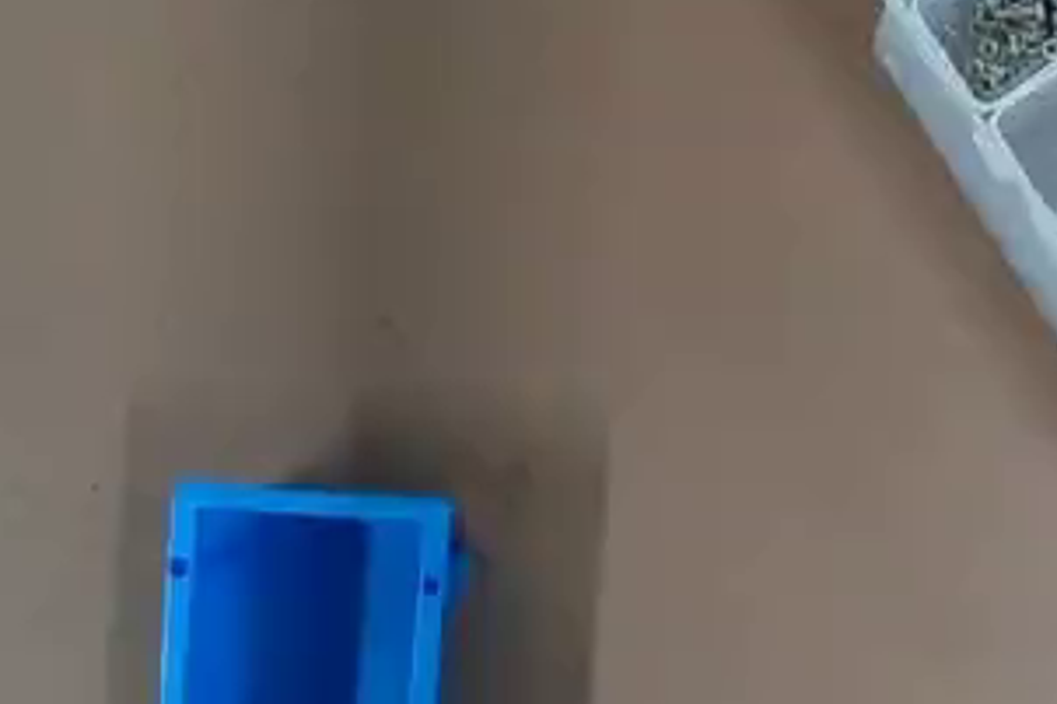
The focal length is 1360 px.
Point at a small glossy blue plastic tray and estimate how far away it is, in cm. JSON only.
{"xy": [313, 597], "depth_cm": 62.0}
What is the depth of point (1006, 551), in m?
0.629
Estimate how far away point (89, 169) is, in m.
0.624
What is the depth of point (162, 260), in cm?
62.5
